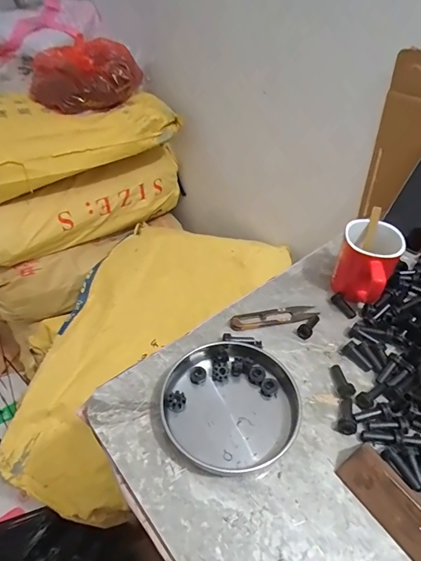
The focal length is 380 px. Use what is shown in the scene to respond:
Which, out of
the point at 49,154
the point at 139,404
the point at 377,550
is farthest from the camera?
the point at 49,154

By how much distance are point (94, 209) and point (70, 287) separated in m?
0.234

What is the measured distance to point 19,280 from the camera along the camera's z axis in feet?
3.393

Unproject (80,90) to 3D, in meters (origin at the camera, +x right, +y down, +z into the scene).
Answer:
(-0.350, -0.513, 1.015)

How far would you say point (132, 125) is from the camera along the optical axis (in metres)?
1.026

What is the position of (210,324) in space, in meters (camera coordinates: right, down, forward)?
(0.000, 0.058, 0.499)

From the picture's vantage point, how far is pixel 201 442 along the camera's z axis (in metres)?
0.386

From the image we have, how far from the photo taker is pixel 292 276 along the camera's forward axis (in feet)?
1.855

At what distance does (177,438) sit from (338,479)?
6.38 inches

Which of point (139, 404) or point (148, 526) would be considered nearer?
point (148, 526)

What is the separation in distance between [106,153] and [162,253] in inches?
12.02

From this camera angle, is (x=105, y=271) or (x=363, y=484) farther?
(x=105, y=271)

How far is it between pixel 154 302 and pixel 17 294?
39.1 cm

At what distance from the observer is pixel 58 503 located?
802 millimetres

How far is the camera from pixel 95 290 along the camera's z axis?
40.98 inches

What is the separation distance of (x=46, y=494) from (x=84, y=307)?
446mm

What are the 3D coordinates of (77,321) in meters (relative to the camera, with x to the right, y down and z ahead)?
(-0.360, 0.111, 1.015)

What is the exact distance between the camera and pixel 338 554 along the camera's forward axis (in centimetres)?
31.8

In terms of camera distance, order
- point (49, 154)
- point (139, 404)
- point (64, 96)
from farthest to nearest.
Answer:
point (64, 96) → point (49, 154) → point (139, 404)

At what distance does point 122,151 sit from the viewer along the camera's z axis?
3.351 ft

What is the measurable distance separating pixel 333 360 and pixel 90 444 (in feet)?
1.995

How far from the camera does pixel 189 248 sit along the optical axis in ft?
3.348

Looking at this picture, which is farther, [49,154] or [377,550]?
[49,154]
